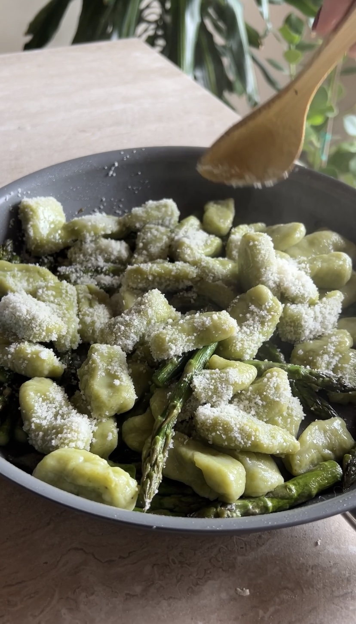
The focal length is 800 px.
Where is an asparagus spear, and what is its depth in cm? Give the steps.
Position in the image: (167, 426)
Edges: (143, 507), (213, 342)
Size in the image = sqrt((213 - 143)^2 + (507 - 342)^2) = 179 px
Real size: about 9.5 cm
Depth = focal length * real size / size in the image = 800 * 9.5 / 179 = 42.5 cm
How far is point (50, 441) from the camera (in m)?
0.426
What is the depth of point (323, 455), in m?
0.441
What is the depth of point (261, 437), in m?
0.418
